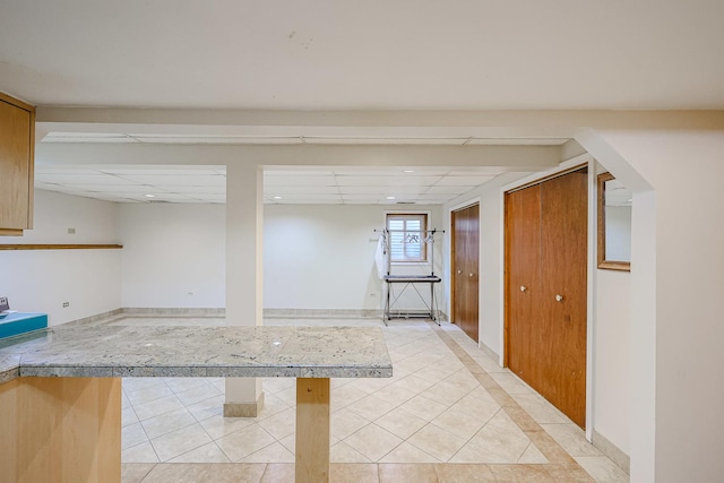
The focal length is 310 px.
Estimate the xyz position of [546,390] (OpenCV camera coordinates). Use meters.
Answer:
(1.73, 1.40, 2.93)

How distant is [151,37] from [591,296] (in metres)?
3.01

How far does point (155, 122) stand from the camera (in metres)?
1.83

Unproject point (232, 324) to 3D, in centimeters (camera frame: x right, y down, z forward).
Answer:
(-108, 69, 260)

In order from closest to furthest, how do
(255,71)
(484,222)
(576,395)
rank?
(255,71) < (576,395) < (484,222)

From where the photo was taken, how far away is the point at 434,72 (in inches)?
55.1

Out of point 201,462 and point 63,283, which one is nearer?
point 201,462

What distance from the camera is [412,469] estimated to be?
207cm

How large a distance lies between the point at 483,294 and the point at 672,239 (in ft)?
9.00

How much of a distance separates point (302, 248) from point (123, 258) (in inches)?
140

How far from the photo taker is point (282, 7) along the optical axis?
1.01 meters

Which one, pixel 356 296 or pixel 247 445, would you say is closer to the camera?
pixel 247 445

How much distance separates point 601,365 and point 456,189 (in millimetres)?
2868

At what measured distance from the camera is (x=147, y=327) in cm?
188

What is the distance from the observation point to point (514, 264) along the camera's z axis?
353 centimetres

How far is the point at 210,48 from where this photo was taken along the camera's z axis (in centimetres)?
123

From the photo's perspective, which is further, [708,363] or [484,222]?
[484,222]

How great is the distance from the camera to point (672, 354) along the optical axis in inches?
64.6

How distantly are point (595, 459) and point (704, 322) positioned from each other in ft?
3.92

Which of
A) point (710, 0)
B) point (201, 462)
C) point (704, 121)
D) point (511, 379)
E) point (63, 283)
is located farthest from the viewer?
point (63, 283)

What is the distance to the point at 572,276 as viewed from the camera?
102 inches

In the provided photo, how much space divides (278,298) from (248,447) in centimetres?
414

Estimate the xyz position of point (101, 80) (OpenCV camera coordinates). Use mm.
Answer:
(-1253, -772, 1505)
